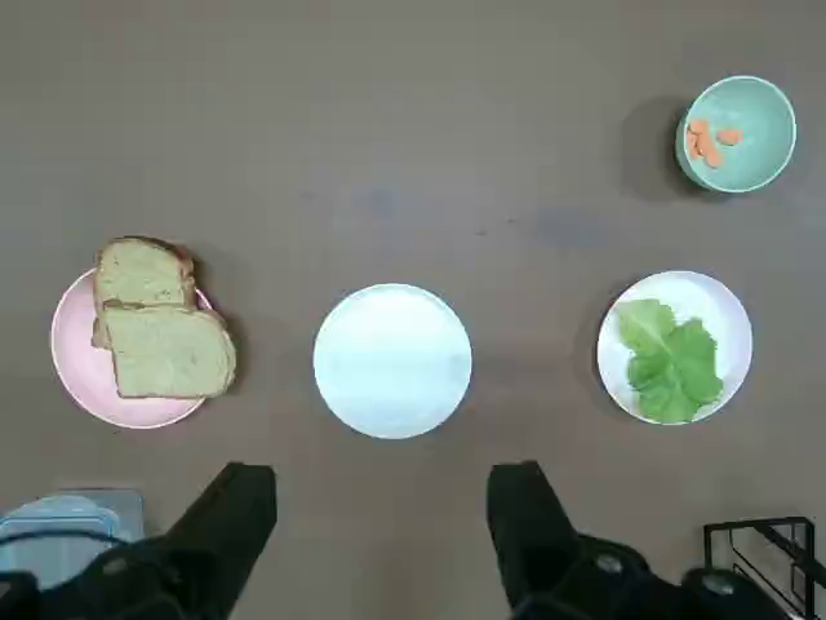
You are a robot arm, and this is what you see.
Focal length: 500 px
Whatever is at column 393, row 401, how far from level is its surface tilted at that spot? 1 deg
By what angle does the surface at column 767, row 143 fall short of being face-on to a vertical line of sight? 52 deg
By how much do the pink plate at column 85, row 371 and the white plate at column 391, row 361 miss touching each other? 0.13 metres
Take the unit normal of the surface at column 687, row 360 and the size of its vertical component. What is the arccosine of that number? 14 deg
